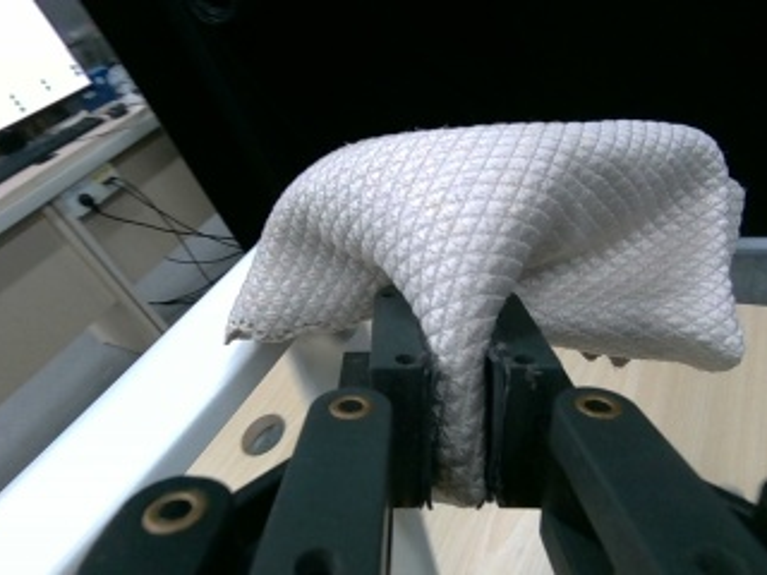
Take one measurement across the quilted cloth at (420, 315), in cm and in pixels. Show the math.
Real span ~ 10.9 cm
Edges: (228, 321), (733, 307)
Span in pixels = sqrt((733 - 228)**2 + (321 - 307)**2) = 505 px
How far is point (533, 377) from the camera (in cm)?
7.6
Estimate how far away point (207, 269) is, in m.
2.20
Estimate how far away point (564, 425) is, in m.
0.07
